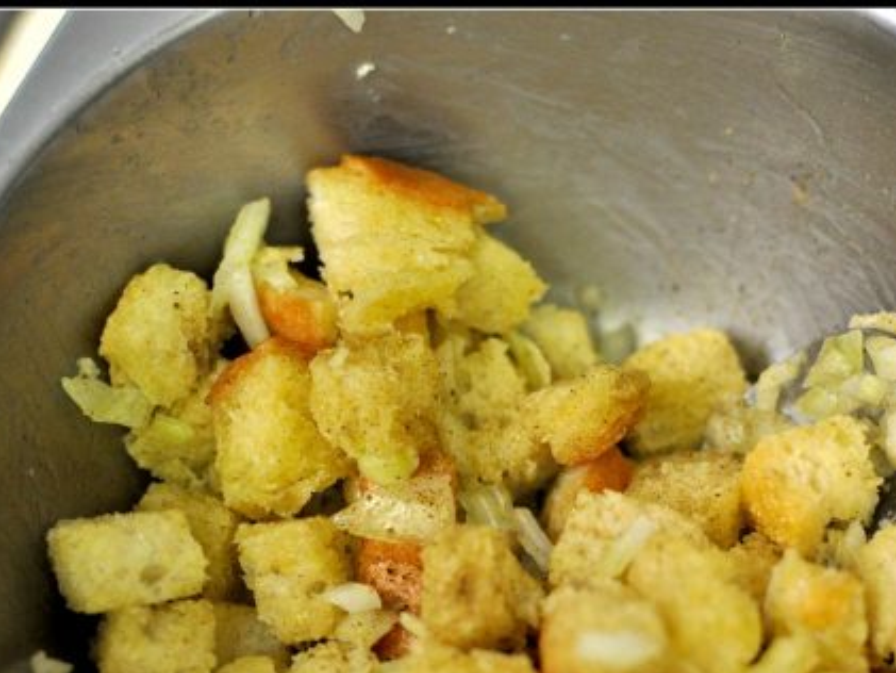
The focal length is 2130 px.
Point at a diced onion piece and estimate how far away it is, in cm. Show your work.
Location: (243, 273)
Edge pixels: (250, 203), (250, 346)
Size in the image = 346 − 203 = 143 px
Actual size ≈ 2.1 cm
Distance from the camera = focal length × actual size ÷ size in the image = 2130 × 2.1 ÷ 143 = 31.3 cm
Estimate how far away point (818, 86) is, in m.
0.308
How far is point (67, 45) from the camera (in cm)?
29.5
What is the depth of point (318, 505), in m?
0.315
